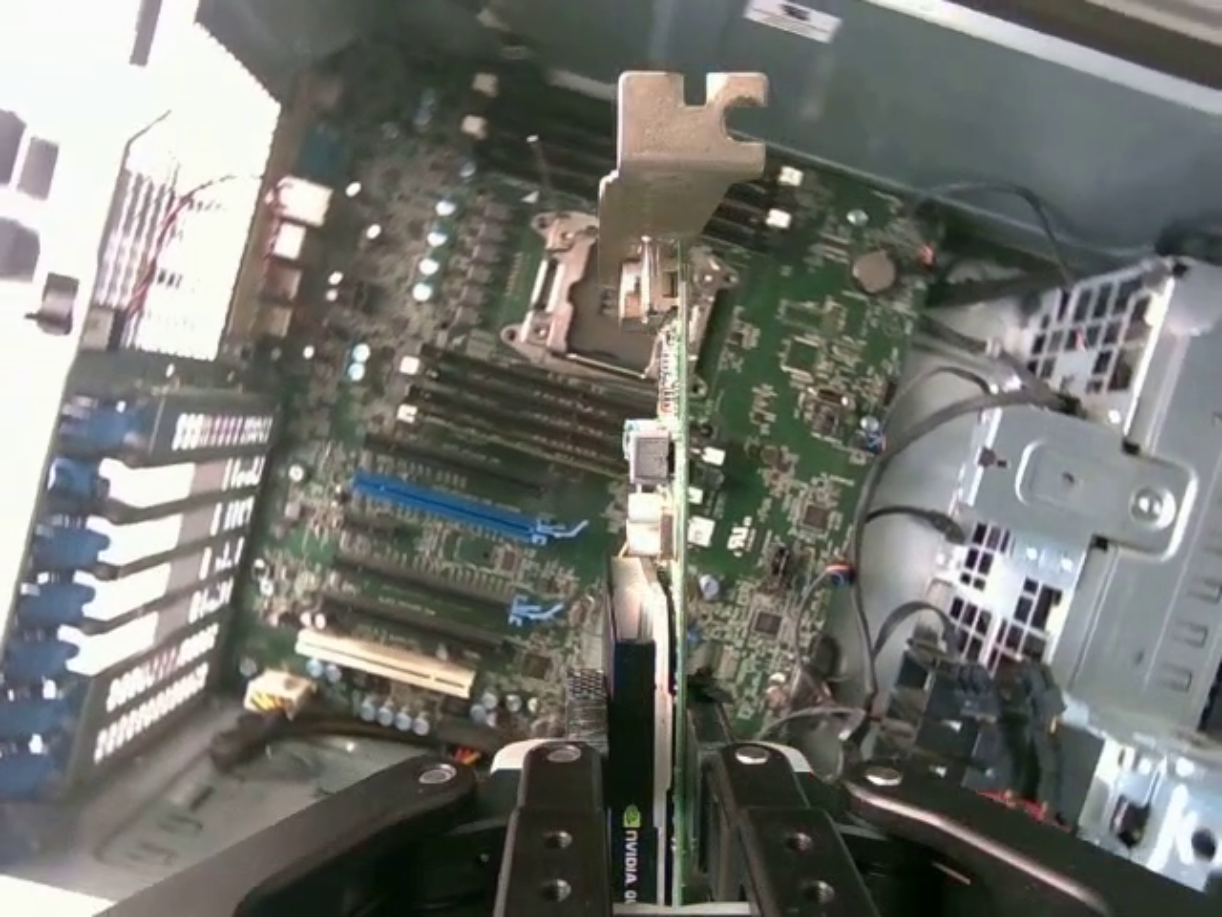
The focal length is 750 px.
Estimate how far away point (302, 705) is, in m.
0.36
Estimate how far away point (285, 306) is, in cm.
34.9
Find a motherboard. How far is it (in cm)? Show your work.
Position in the image: (461, 373)
Edge pixels: (257, 357), (858, 486)
Apparent size = √((858 − 257)² + (486 − 357)²) = 615 px
True size ≈ 29.7 cm
Depth = focal length × true size ÷ apparent size = 750 × 29.7 ÷ 615 = 36.2 cm
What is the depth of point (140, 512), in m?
0.26
